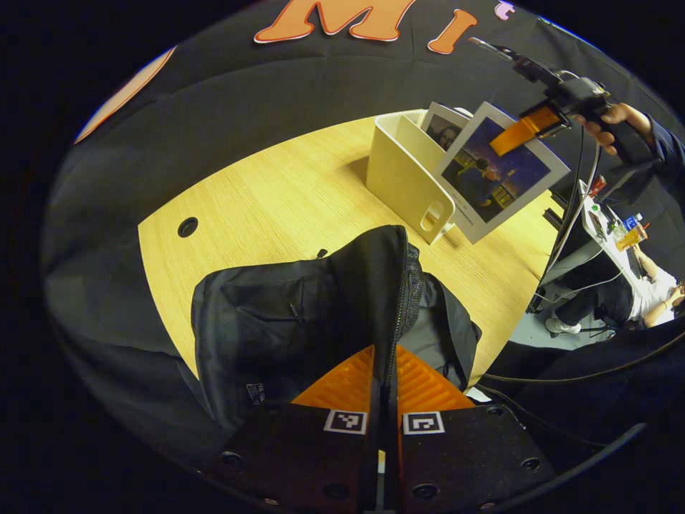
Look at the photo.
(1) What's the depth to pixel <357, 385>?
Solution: 9.1 cm
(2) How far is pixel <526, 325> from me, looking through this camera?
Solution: 107.3 cm
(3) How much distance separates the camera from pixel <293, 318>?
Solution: 29.4 cm
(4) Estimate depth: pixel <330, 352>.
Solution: 27.2 cm
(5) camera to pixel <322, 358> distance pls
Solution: 26.9 cm
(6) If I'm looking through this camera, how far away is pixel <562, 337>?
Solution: 98.3 cm
